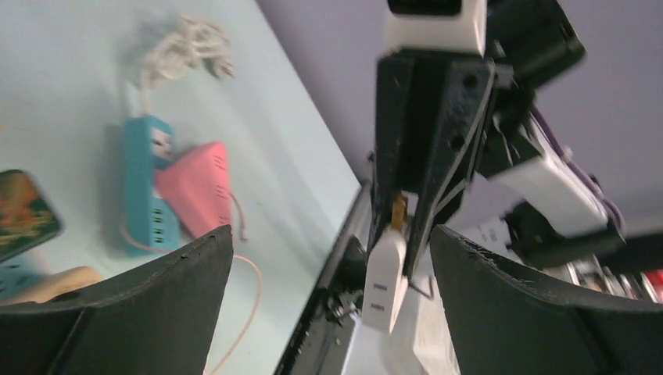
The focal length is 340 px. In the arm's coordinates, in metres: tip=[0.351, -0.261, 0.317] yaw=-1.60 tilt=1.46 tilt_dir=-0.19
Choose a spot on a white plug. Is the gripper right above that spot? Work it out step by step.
White plug: at (385, 288)
Where the gripper would land: (61, 305)
Error right in the picture ≈ 0.049 m
Error up in the picture ≈ -0.017 m, ignoring height (the point only appears above the landing spot because of the viewpoint)
Picture right, in the arm's axes = (cos(yaw), sin(yaw)) = (cos(-1.60), sin(-1.60)) = (-0.029, -1.000)
Picture up, in the arm's axes = (-sin(yaw), cos(yaw)) = (1.000, -0.029)
Move = error right × picture right + error up × picture up = 0.049 × (-0.029, -1.000) + (-0.017) × (1.000, -0.029) = (-0.018, -0.049) m
New position = tip + move = (0.351, -0.261) + (-0.018, -0.049) = (0.333, -0.310) m
Distance to move = √((-0.018)² + (-0.049)²) = 0.052 m
Lined up (within 0.02 m)? 0.052 ≥ 0.02, so no
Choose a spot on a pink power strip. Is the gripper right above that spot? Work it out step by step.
Pink power strip: at (194, 181)
Where the gripper would land: (61, 305)
Error right in the picture ≈ 0.067 m
Error up in the picture ≈ 0.142 m
Picture right, in the arm's axes = (cos(yaw), sin(yaw)) = (cos(-1.60), sin(-1.60)) = (-0.029, -1.000)
Picture up, in the arm's axes = (-sin(yaw), cos(yaw)) = (1.000, -0.029)
Move = error right × picture right + error up × picture up = 0.067 × (-0.029, -1.000) + 0.142 × (1.000, -0.029) = (0.140, -0.071) m
New position = tip + move = (0.351, -0.261) + (0.140, -0.071) = (0.491, -0.332) m
Distance to move = √(0.140² + (-0.071)²) = 0.157 m
Lined up (within 0.02 m)? 0.157 ≥ 0.02, so no
